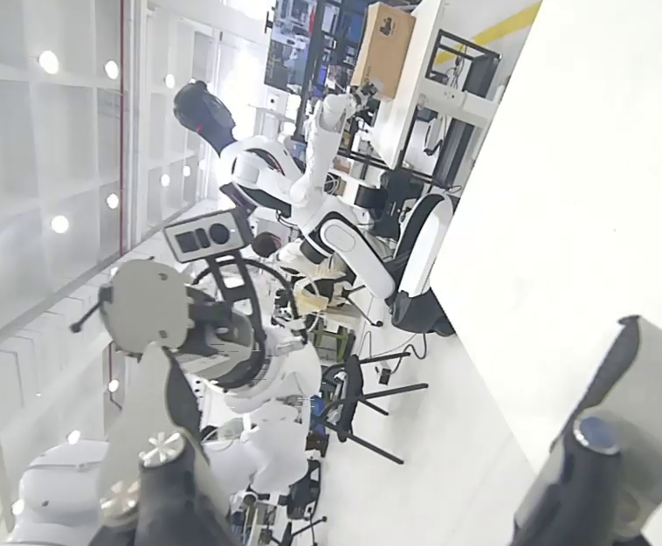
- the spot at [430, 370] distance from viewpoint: 7.3 ft
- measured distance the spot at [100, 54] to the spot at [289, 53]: 6.6 ft
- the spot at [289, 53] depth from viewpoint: 13.8 ft
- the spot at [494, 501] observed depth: 4.5 ft
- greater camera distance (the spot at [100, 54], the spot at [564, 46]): the spot at [100, 54]
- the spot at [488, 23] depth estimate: 8.4 ft
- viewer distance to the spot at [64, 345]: 14.0 ft
